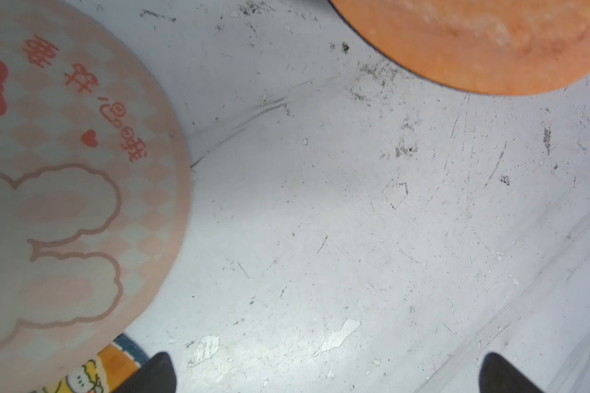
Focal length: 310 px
**Question:** As viewed from the wrist camera, by how much is the pink bunny coaster @ (13, 208) above or below the gripper's line? (in m)
**Answer:** up by 0.017

**Question:** How far to the left or right of where the gripper is pointing is the pink bunny coaster @ (13, 208)? (in m)
**Answer:** left by 0.149

**Question:** How far must the jaws travel forward to reach the level of the pink bunny coaster @ (13, 208)? (in m) Leave out the unit.
**Answer:** 0.064

